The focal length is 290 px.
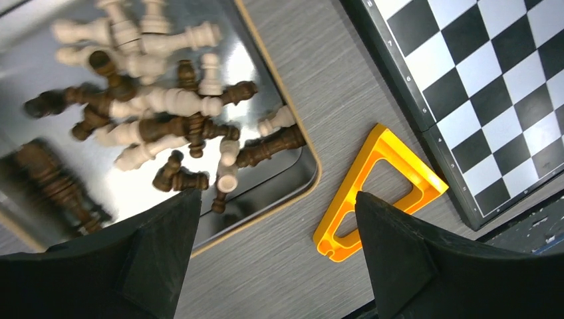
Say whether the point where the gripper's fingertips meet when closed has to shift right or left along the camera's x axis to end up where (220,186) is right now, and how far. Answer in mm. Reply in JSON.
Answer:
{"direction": "left", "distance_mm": 41}

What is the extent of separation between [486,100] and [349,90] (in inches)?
4.62

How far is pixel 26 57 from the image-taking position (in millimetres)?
186

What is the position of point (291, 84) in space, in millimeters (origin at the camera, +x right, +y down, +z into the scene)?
(8, -59, 223)

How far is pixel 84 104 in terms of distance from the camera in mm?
202

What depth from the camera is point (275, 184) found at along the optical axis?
0.795 feet

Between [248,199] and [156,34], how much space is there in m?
0.138

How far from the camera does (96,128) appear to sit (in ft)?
0.649

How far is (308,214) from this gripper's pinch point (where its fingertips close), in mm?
129

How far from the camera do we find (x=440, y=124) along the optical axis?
0.240 meters

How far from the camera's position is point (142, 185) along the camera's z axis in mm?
230

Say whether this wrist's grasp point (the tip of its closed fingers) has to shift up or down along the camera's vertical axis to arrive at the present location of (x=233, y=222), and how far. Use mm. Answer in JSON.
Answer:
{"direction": "down", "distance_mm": 33}

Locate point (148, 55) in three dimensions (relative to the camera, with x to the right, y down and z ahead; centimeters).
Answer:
(-8.2, -6.4, 17.5)

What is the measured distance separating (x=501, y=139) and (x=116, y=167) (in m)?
0.323

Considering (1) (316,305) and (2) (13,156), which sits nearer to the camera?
(2) (13,156)

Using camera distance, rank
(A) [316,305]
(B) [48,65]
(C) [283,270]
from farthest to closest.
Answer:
(A) [316,305], (C) [283,270], (B) [48,65]

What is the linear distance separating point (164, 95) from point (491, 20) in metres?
0.243

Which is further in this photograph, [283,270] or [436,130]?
[283,270]

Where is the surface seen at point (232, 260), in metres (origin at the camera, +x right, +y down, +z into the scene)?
(-0.048, 0.097, 0.276)

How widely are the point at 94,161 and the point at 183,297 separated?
15.7cm

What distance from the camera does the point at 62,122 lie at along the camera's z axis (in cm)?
20.4

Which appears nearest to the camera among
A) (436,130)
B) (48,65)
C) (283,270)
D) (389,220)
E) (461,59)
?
(389,220)

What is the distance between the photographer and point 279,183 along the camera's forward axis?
0.242 meters

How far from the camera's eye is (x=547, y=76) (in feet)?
0.786

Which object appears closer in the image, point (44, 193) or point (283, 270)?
point (44, 193)

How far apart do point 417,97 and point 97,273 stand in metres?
0.233

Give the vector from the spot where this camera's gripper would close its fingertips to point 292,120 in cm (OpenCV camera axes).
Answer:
(1.1, -4.8, 6.3)
